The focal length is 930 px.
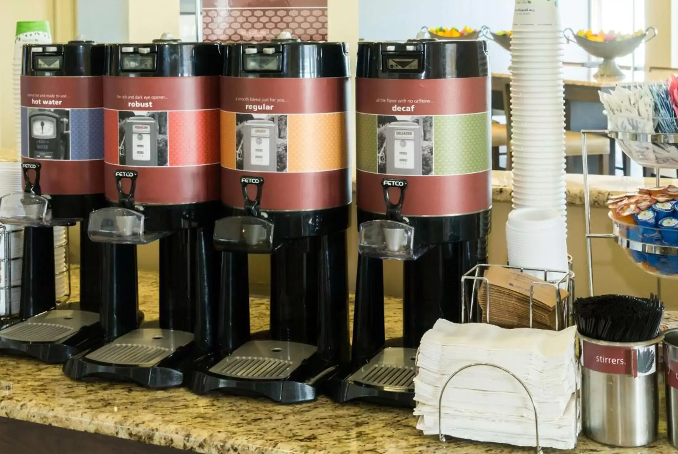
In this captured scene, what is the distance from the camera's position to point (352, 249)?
1.95 meters

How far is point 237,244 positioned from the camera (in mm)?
1323

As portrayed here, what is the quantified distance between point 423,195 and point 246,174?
260 millimetres

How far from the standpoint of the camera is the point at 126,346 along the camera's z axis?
4.95 ft

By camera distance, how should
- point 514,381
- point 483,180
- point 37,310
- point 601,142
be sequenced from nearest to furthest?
point 514,381
point 483,180
point 37,310
point 601,142

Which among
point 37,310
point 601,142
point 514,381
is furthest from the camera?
point 601,142

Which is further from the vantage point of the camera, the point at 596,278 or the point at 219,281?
the point at 596,278

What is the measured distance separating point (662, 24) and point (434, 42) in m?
7.97

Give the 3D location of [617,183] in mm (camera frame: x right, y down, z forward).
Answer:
(557, -88, 1871)

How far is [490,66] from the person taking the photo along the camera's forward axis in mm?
1402

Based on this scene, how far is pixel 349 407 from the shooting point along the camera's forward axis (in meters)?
1.32

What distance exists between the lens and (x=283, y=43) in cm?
133

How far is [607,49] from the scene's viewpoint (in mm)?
5922

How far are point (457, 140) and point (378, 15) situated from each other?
10557mm

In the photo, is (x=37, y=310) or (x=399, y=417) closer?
(x=399, y=417)

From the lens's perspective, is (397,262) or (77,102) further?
(397,262)

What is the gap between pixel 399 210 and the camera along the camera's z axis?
4.31 feet

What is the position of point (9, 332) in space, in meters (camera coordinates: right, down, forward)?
(-0.55, 0.18, 1.57)

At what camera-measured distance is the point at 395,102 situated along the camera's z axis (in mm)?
1306

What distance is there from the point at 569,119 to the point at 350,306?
444 centimetres

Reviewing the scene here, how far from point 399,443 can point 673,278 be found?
0.45 meters

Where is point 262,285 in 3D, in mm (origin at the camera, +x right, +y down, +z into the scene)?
(-164, 125, 2008)

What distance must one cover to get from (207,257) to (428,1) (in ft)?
35.3
